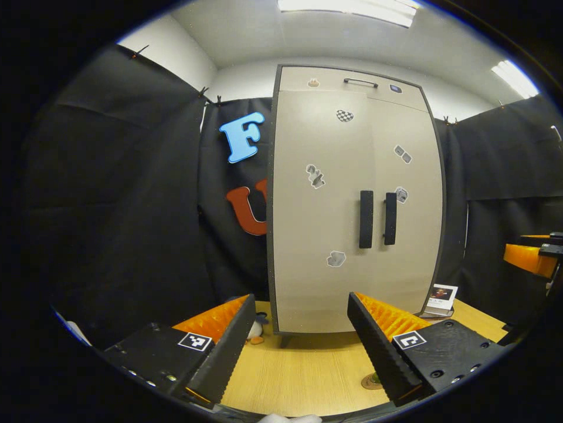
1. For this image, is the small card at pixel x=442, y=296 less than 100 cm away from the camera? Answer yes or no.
Yes
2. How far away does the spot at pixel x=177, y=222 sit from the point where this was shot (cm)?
Estimated at 89.5 cm.
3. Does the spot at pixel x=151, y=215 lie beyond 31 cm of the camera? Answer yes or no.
Yes
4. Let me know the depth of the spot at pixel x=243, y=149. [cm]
The spot at pixel x=243, y=149 sits about 105.4 cm away.
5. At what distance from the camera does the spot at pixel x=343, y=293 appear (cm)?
It's roughly 45.5 cm from the lens.
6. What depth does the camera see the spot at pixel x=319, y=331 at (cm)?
About 47.1 cm.
